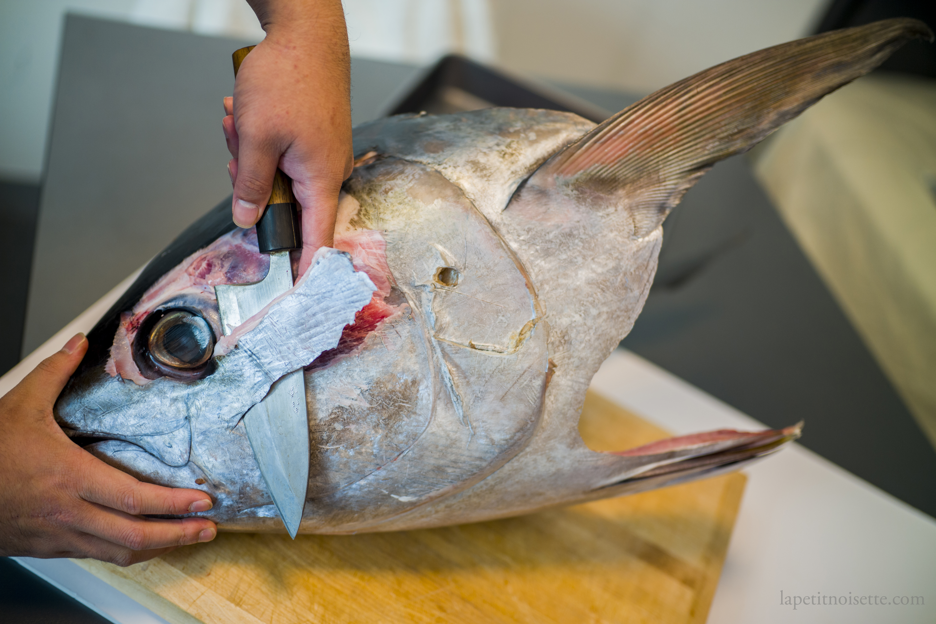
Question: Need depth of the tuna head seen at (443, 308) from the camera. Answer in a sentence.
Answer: Its depth is about 0.470 metres.

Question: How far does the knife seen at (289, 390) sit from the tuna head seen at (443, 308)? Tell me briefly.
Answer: Approximately 0.111 metres.

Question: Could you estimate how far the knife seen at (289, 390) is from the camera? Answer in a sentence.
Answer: It's 0.450 metres away.

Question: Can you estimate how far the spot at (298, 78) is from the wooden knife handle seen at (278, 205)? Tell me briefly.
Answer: Around 0.079 metres.

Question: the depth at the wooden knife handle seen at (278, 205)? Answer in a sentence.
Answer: I'd say 0.451 metres.

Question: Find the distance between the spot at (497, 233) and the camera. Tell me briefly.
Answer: Roughly 0.485 metres from the viewpoint.

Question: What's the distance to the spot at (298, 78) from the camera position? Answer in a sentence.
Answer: Its depth is about 0.435 metres.

